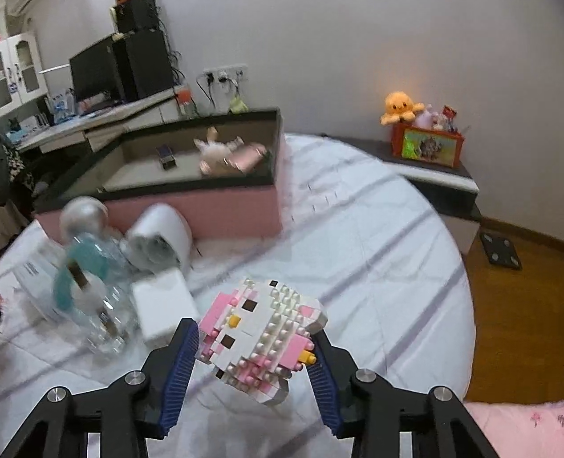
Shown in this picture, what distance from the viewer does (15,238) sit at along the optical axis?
1.603 metres

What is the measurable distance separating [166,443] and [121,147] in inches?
17.89

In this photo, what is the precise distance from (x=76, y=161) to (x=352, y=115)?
186.9 cm

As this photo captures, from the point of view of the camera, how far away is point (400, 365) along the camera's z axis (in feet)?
0.437

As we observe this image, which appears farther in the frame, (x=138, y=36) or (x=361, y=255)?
(x=138, y=36)

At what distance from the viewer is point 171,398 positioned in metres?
0.064

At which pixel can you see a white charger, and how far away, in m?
(164, 308), 0.154 m

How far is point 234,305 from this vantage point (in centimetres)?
11.8

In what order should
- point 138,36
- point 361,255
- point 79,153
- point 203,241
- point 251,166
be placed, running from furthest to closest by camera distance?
point 79,153, point 138,36, point 251,166, point 203,241, point 361,255

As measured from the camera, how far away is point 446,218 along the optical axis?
3.375 feet

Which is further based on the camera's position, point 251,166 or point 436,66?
point 436,66

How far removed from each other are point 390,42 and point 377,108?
0.357 metres

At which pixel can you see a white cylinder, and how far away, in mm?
[160, 246], 201 mm

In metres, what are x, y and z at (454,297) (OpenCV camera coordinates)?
(0.130, 0.046, 0.170)

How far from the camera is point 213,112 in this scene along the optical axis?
1427 mm

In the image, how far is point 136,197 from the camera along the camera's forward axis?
21.4 cm

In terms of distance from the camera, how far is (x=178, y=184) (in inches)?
8.23

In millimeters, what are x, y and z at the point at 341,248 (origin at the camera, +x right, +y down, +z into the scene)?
(48, 15, 216)

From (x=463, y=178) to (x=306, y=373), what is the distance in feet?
3.904
